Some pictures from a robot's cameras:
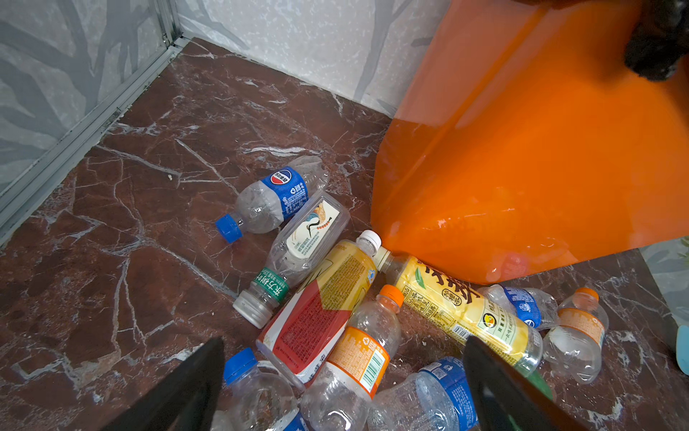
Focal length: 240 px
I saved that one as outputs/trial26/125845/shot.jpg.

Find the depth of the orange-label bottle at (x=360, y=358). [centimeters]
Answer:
Around 24.1 centimeters
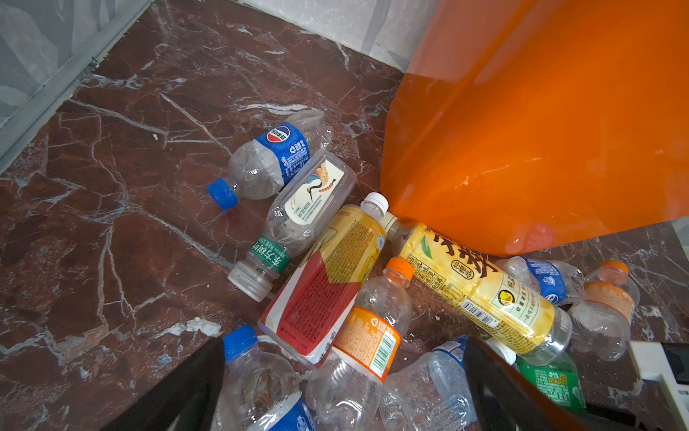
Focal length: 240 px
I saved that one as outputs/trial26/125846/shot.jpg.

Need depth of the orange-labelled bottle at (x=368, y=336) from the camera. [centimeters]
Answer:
Around 21.9 centimeters
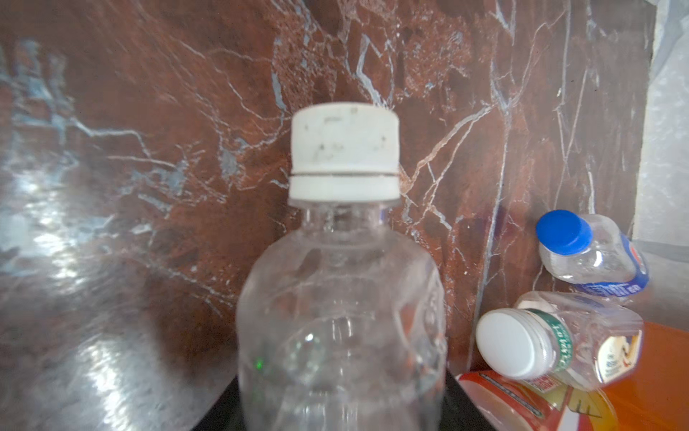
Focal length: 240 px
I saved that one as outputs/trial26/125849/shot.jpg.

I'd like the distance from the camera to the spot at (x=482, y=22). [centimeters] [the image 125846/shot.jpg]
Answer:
Around 18.5 centimeters
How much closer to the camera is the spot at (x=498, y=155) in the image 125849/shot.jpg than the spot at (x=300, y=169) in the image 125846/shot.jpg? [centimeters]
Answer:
8.8 centimeters
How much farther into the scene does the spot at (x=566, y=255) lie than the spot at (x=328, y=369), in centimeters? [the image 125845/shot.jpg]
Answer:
Around 4.1 centimeters
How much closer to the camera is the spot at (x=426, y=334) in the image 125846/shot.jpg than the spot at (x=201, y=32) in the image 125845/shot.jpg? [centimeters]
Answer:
18.7 centimeters
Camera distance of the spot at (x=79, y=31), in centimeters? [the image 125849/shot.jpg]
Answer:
Around 6.9 centimeters
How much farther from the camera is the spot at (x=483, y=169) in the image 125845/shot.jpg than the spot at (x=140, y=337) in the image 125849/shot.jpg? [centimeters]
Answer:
10.8 centimeters
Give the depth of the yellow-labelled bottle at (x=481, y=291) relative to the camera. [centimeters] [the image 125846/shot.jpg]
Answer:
Around 26.2 centimeters
